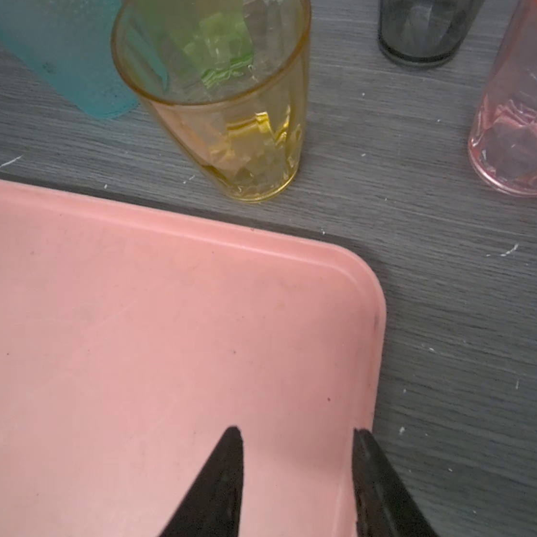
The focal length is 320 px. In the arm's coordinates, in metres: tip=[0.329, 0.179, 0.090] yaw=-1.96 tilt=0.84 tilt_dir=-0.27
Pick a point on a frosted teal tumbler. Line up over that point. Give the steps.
Frosted teal tumbler: pixel (47, 10)
Going straight down, the gripper lands at: (316, 422)
Gap right in the image ≈ -0.127 m
Gap up in the image ≈ 0.183 m
Image right, in the arm's axes = (cos(yaw), sin(yaw)) = (cos(-1.96), sin(-1.96)) = (-0.379, -0.925)
Image up, in the arm's axes = (-sin(yaw), cos(yaw)) = (0.925, -0.379)
Move = gap right × image right + gap up × image up = -0.127 × (-0.379, -0.925) + 0.183 × (0.925, -0.379) = (0.217, 0.048) m
Goal = tip + move = (0.329, 0.179) + (0.217, 0.048) = (0.546, 0.227) m
Length of the move = √(0.217² + 0.048²) = 0.222 m
Lined up before the move (within 0.02 m)? 0.222 ≥ 0.02, so no
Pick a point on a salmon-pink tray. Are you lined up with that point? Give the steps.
Salmon-pink tray: pixel (86, 330)
Going straight down, the gripper lands at: (316, 422)
Gap right in the image ≈ -0.133 m
Gap up in the image ≈ 0.045 m
Image right, in the arm's axes = (cos(yaw), sin(yaw)) = (cos(-1.96), sin(-1.96)) = (-0.379, -0.925)
Image up, in the arm's axes = (-sin(yaw), cos(yaw)) = (0.925, -0.379)
Move = gap right × image right + gap up × image up = -0.133 × (-0.379, -0.925) + 0.045 × (0.925, -0.379) = (0.092, 0.106) m
Goal = tip + move = (0.329, 0.179) + (0.092, 0.106) = (0.421, 0.285) m
Length of the move = √(0.092² + 0.106²) = 0.140 m
Lined up (within 0.02 m)? 0.140 ≥ 0.02, so no
